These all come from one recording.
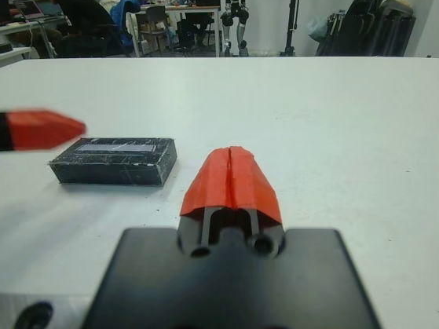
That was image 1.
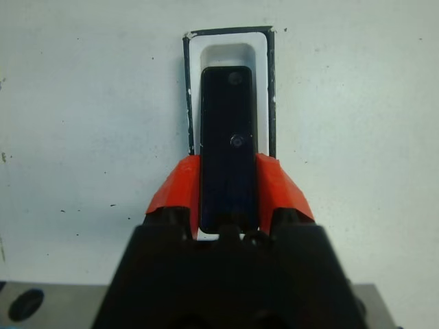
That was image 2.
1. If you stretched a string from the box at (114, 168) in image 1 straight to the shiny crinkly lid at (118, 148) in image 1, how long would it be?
~3.0 cm
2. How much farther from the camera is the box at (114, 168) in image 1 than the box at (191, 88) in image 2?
11.9 cm
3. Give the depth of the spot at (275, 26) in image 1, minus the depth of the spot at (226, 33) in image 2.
315.1 cm
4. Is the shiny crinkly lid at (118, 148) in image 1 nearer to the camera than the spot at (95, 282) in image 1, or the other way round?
the spot at (95, 282) in image 1
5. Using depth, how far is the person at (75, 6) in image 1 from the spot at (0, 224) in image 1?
~259.1 cm
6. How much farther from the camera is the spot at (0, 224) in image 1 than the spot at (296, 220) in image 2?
13.1 cm
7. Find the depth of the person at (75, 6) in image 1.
~209.6 cm
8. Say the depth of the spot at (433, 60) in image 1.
~55.1 cm
